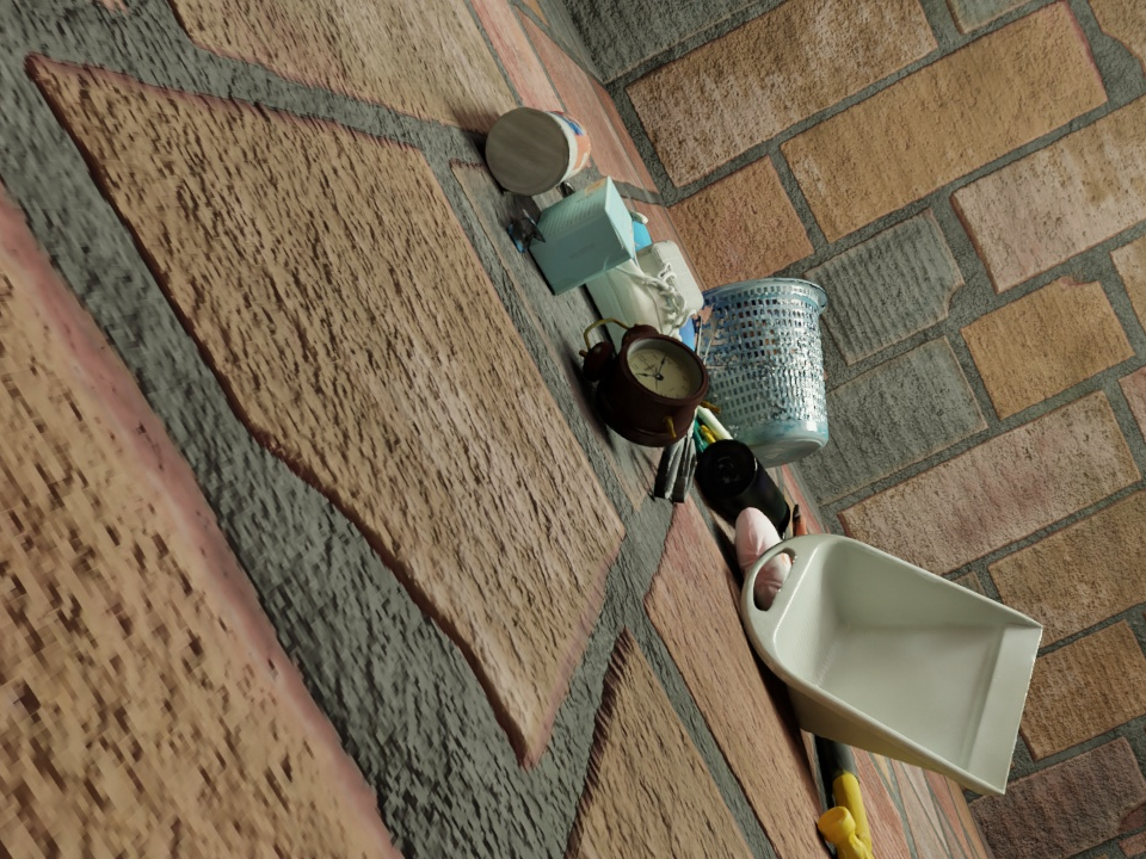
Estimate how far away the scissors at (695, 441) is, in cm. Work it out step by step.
Edge pixels: (700, 314), (663, 499)
Actual size parallel to the image plane ≈ 16.5 cm
Apparent size = √((700 − 663)² + (499 − 314)²) = 189 px
Focal length ≈ 1100 px
Distance from the camera = focal length × actual size / apparent size = 1100 × 16.5 / 189 = 96.0 cm
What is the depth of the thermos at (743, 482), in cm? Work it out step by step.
Edge pixels: (708, 444), (780, 537)
Actual size parallel to the image plane ≈ 13.8 cm
Apparent size = √((780 − 708)² + (537 − 444)²) = 118 px
Distance from the camera = focal length × actual size / apparent size = 1100 × 13.8 / 118 = 128.6 cm
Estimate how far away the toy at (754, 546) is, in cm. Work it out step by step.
Edge pixels: (742, 510), (777, 593)
Actual size parallel to the image plane ≈ 9.8 cm
Apparent size = √((777 − 742)² + (593 − 510)²) = 90 px
Distance from the camera = focal length × actual size / apparent size = 1100 × 9.8 / 90 = 119.8 cm
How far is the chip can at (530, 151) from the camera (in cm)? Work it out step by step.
Edge pixels: (484, 151), (590, 151)
Actual size parallel to the image plane ≈ 9.7 cm
Apparent size = 590 − 484 = 106 px
Distance from the camera = focal length × actual size / apparent size = 1100 × 9.7 / 106 = 100.7 cm
